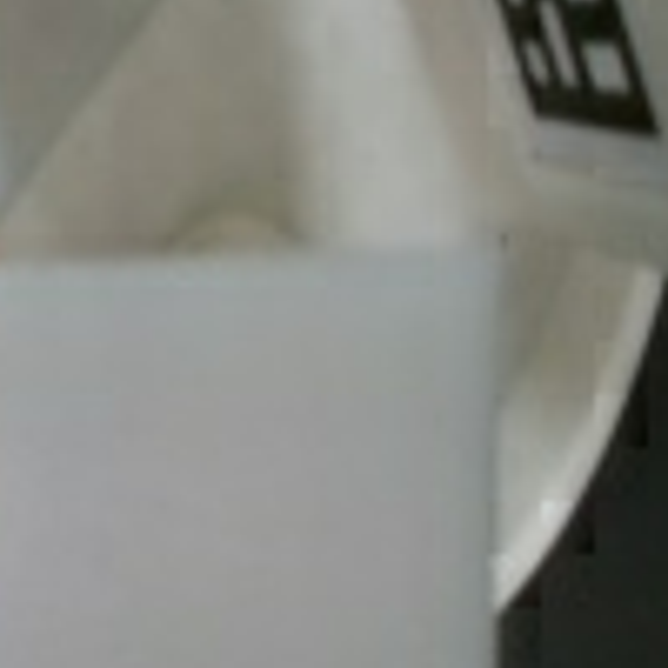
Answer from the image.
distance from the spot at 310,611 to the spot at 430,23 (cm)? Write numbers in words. six centimetres
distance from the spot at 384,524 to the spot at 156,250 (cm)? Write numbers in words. nine centimetres
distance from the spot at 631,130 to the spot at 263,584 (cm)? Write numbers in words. four centimetres
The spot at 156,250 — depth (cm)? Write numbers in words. fifteen centimetres
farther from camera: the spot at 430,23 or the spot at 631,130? the spot at 430,23
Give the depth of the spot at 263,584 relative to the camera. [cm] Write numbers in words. seven centimetres
